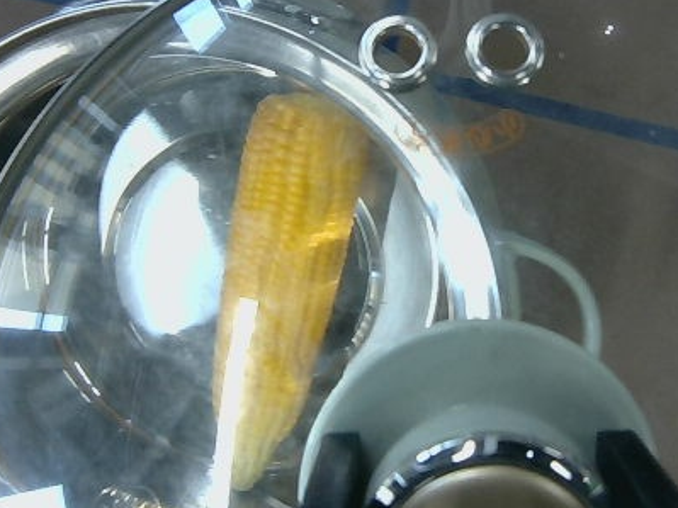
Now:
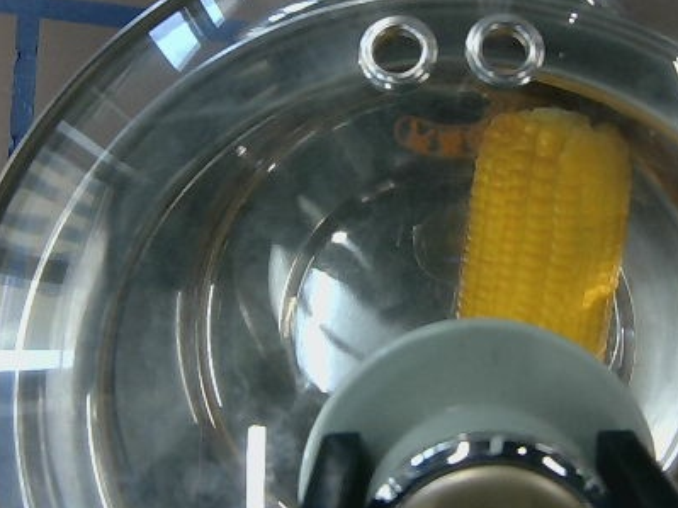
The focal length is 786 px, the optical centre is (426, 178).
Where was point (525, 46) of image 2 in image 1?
moved
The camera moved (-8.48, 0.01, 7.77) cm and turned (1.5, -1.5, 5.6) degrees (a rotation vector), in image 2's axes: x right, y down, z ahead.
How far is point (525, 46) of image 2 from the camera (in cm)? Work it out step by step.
Same point in image 1: it moved, so can't triangulate
Depth by eye ≈ 20.7 cm
